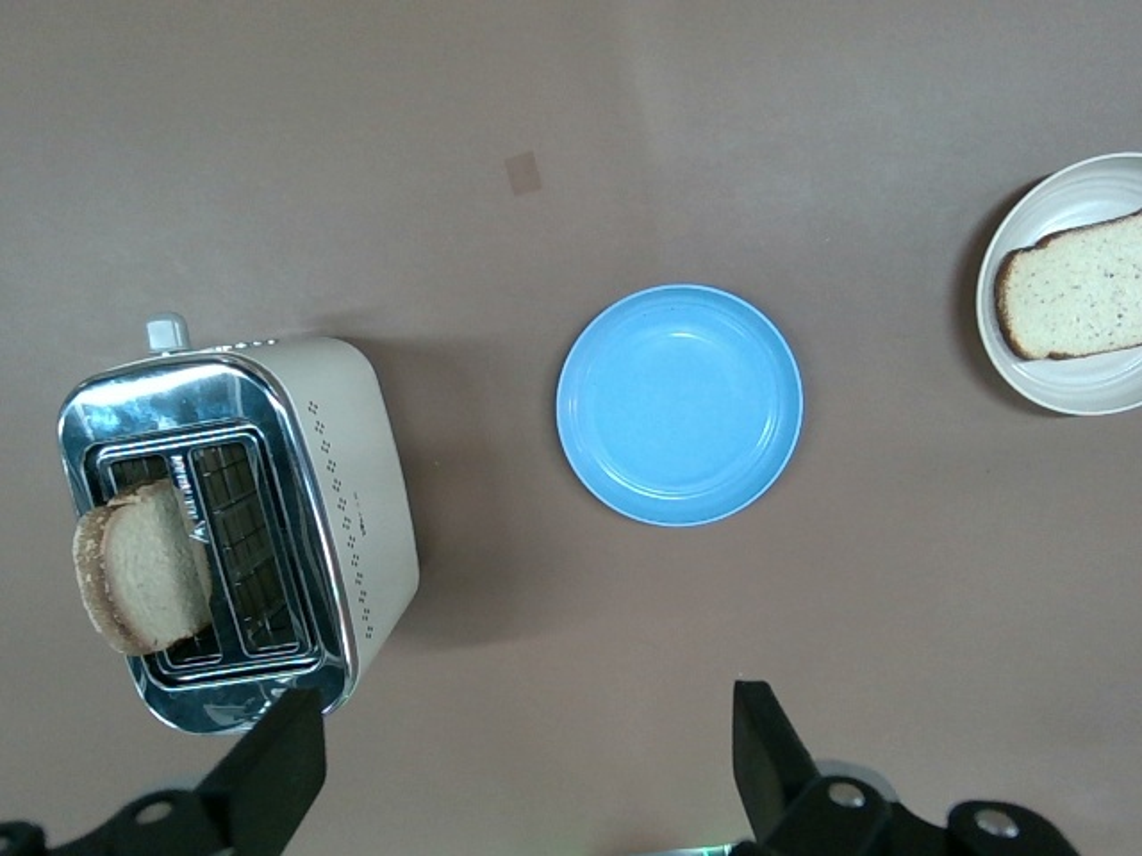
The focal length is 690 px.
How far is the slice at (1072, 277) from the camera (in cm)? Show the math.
Physical span ≈ 10.1 cm
Edge pixels: (1063, 232), (1088, 356)
Span in the image = √((1088 - 1063)² + (356 - 232)²) = 126 px
Depth = focal length · physical span / span in the image = 690 · 10.1 / 126 = 55.3 cm
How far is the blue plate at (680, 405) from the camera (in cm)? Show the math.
Physical span ≈ 19.9 cm
Edge pixels: (557, 404), (802, 404)
Span in the image = 802 - 557 = 245 px
Depth = focal length · physical span / span in the image = 690 · 19.9 / 245 = 56.0 cm
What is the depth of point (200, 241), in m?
0.57
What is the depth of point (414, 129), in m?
0.55
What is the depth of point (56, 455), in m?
0.61
